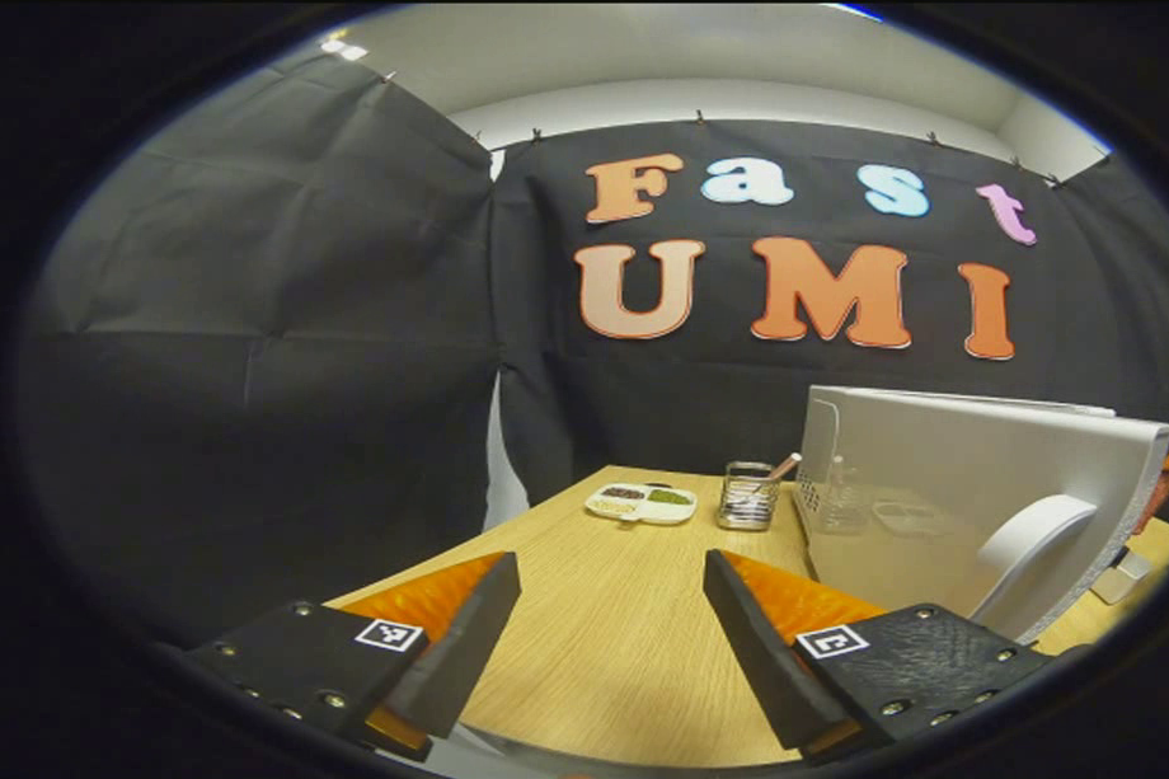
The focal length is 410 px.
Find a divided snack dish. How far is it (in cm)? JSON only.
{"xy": [641, 503], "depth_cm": 66.8}
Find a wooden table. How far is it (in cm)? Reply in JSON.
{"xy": [609, 685], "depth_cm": 23.9}
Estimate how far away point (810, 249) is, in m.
0.808
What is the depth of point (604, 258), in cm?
101.1
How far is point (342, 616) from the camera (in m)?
0.077
